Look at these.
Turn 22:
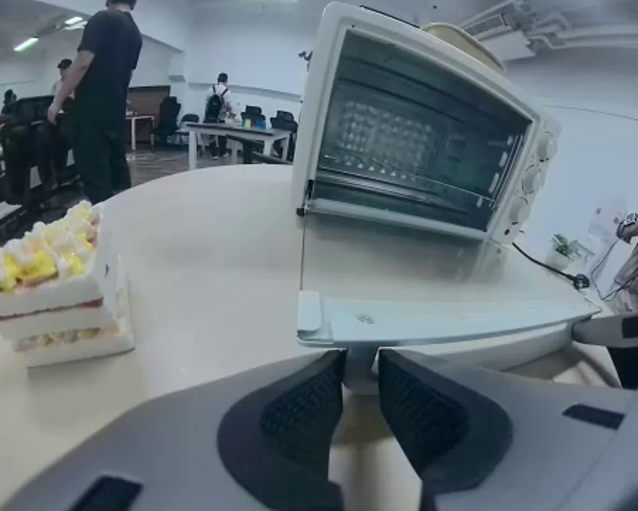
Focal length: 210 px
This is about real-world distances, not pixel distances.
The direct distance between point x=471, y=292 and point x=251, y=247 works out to 0.25 m.
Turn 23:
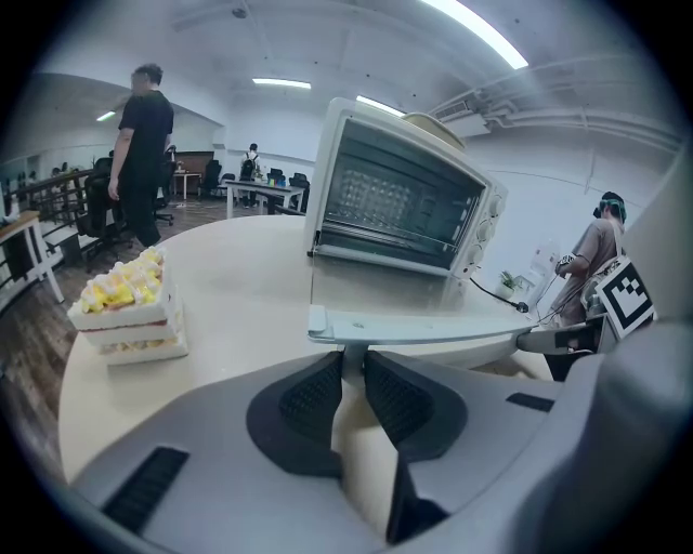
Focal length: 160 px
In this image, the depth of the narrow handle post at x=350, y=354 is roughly 0.10 m.
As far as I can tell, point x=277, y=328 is 0.15 m from the camera.
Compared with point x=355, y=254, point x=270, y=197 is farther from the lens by 0.85 m.
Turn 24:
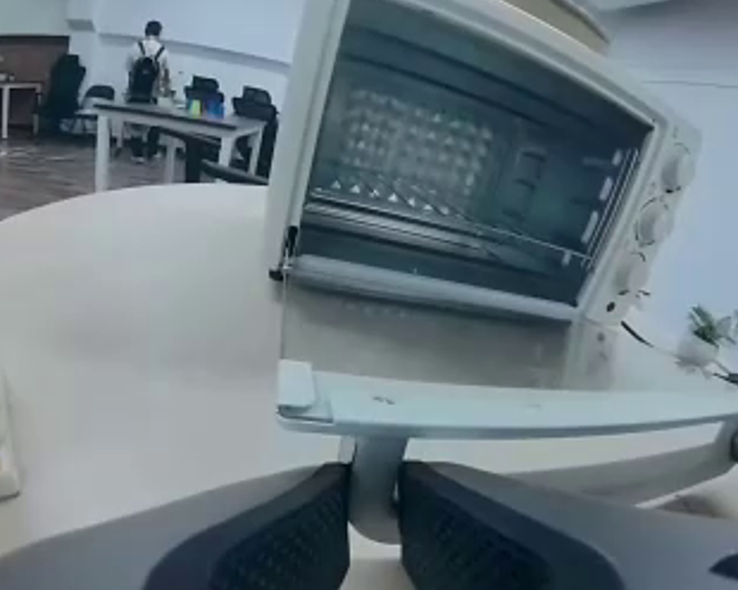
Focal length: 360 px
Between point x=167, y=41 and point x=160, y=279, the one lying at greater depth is point x=167, y=41.
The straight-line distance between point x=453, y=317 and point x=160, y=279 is 0.27 m.
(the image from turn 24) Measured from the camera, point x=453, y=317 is 0.35 m away.
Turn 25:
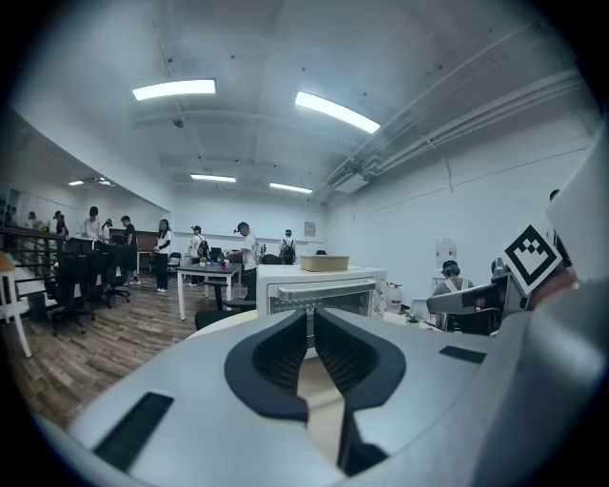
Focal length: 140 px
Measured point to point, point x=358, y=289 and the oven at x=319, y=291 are 0.12 m apart.
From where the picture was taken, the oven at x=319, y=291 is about 0.34 m away.
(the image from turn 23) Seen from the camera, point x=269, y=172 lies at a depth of 3.47 m.
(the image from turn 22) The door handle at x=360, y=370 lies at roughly 0.11 m from the camera.
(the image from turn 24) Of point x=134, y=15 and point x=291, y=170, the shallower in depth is point x=291, y=170.
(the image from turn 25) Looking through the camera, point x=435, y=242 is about 1.79 m away.
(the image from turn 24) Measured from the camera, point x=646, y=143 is 0.29 m away.
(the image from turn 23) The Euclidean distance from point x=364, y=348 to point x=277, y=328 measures 0.10 m.
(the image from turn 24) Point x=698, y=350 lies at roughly 0.39 m from the camera.
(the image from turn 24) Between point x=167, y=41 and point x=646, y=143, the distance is 4.85 m.
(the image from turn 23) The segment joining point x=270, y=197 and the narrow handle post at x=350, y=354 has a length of 1.37 m.
